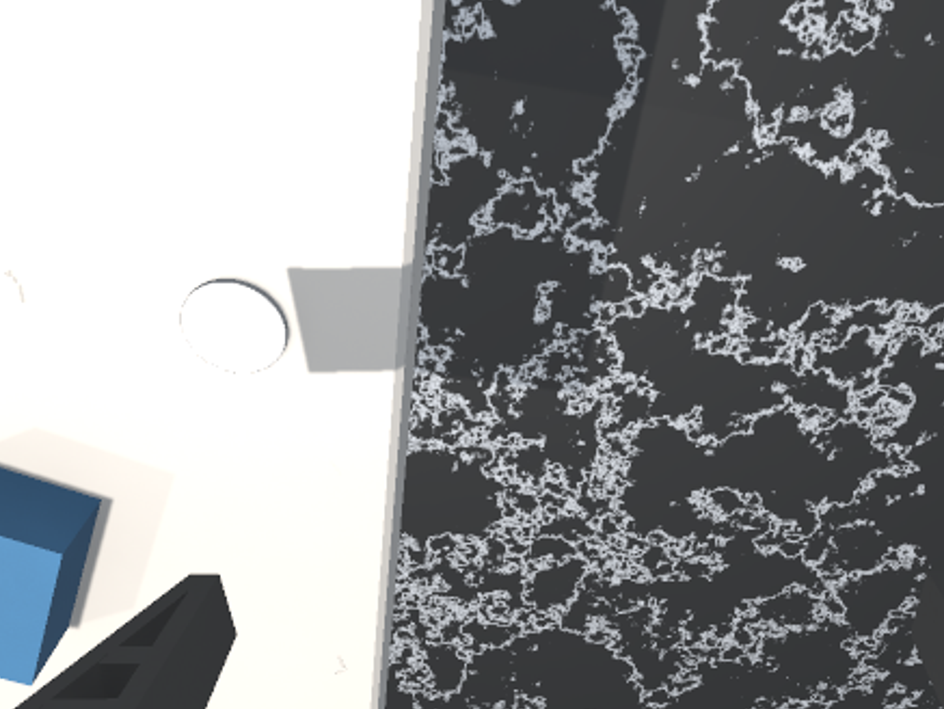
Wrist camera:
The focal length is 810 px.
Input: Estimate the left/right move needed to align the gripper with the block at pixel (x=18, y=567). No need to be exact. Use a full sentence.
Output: Seen from the wrist camera, the block at pixel (x=18, y=567) is offset from the fingertips by 13 cm to the left.
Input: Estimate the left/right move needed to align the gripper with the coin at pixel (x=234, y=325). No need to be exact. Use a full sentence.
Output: Seen from the wrist camera, the coin at pixel (x=234, y=325) is offset from the fingertips by 7 cm to the left.
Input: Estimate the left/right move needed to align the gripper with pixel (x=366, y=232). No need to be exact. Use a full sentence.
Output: Seen from the wrist camera, pixel (x=366, y=232) is offset from the fingertips by 4 cm to the left.
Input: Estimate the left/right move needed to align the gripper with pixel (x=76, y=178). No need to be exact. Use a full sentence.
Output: Seen from the wrist camera, pixel (x=76, y=178) is offset from the fingertips by 10 cm to the left.
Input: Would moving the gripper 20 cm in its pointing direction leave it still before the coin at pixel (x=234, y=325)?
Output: No
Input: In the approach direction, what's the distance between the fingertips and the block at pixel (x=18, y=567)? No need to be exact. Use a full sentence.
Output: The block at pixel (x=18, y=567) lies ahead of the gripper tips, along the gripper axis, by 5 cm.
